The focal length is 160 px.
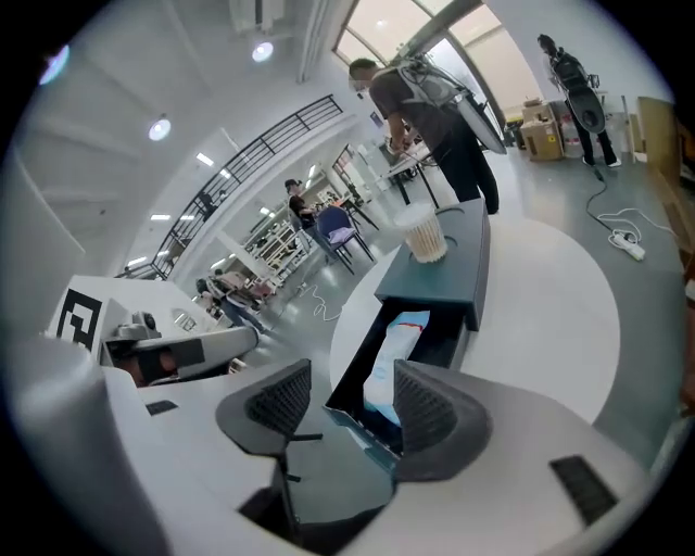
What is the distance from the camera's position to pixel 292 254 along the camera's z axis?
15.383 ft

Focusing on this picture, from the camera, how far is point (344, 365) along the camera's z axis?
31.5 centimetres

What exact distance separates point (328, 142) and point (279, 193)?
2250 mm

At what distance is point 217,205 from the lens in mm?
3760

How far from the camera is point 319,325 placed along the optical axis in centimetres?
192.7

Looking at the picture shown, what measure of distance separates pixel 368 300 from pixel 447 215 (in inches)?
10.25

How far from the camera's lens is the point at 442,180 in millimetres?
2522

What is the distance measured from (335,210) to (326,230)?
1.005 feet

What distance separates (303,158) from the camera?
13.332 feet

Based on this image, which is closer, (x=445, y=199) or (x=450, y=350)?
(x=450, y=350)

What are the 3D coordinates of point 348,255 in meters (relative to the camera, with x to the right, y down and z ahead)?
(-0.053, -0.425, 2.836)

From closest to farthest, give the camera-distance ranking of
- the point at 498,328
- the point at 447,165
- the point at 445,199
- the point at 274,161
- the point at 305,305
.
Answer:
the point at 498,328 → the point at 447,165 → the point at 445,199 → the point at 305,305 → the point at 274,161

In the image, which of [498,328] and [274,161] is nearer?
[498,328]

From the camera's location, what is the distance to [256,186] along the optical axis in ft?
12.407

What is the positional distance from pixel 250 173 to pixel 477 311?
565.0 cm

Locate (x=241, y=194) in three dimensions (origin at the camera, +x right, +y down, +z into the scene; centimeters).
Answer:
(-298.3, -232.8, 371.6)

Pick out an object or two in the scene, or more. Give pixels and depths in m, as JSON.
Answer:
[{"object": "white-and-blue packet", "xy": [393, 338], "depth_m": 0.230}]

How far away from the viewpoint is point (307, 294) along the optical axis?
9.229 feet
